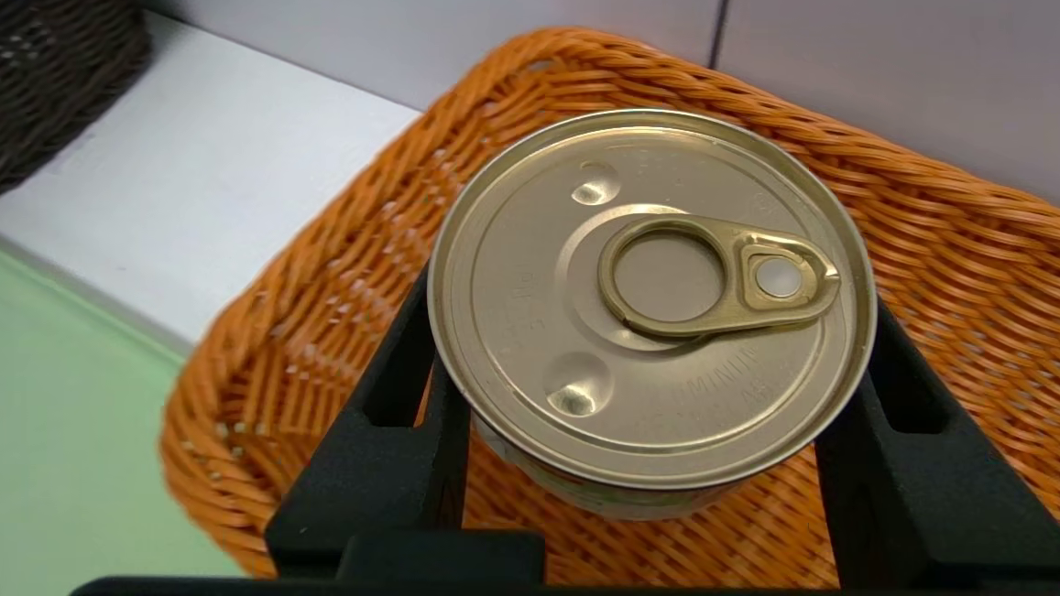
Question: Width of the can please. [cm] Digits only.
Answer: 6.6

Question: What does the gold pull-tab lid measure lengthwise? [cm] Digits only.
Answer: 3.6

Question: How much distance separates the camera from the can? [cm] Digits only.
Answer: 9.0

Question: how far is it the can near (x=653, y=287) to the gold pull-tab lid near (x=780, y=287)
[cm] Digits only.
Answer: 1.9

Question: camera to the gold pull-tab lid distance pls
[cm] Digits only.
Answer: 8.8

